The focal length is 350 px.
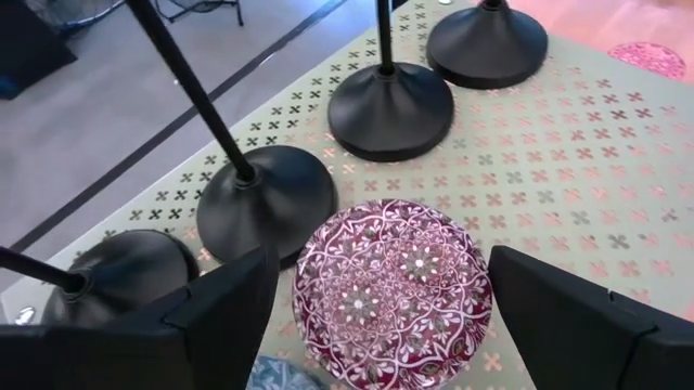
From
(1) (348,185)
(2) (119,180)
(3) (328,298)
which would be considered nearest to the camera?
(3) (328,298)

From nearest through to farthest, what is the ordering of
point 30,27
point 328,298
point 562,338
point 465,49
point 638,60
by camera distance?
1. point 562,338
2. point 328,298
3. point 465,49
4. point 638,60
5. point 30,27

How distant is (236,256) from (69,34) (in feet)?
9.32

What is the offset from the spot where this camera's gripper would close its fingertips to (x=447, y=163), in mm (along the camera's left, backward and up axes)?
(-38, -66, 37)

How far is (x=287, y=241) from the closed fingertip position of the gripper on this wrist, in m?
0.06

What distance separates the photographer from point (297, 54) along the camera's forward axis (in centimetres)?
182.5

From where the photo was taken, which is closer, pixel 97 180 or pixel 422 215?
pixel 422 215

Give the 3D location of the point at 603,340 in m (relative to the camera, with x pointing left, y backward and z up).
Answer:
(-0.047, -0.064, -0.026)

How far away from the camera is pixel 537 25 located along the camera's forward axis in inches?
8.02

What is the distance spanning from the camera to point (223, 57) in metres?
1.90

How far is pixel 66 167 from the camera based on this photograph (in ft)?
5.20

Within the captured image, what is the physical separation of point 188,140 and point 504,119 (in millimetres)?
1623

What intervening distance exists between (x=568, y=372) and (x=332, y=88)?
7.21 inches

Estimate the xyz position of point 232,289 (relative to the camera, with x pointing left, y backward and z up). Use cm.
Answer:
(2.5, -7.5, -2.0)

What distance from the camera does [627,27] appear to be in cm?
40.1

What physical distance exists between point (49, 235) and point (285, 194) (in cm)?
172.5

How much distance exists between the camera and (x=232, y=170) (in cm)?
16.3

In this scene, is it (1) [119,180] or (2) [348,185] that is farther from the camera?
(1) [119,180]

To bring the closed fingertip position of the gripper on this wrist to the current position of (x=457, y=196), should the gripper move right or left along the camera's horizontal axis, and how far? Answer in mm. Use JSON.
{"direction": "right", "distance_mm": 40}

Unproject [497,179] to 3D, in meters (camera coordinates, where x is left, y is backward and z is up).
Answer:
(-0.070, -0.167, 0.009)

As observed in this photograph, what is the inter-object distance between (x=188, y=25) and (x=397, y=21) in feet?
7.64

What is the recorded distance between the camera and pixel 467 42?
199 millimetres

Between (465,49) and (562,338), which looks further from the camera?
(465,49)

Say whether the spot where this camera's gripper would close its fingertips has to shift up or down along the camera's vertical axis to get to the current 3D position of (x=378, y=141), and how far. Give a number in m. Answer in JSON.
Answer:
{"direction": "up", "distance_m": 0.048}

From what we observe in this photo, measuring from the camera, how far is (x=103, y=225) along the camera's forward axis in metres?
0.19

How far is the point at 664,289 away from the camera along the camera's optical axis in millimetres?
132

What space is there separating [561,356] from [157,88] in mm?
2107
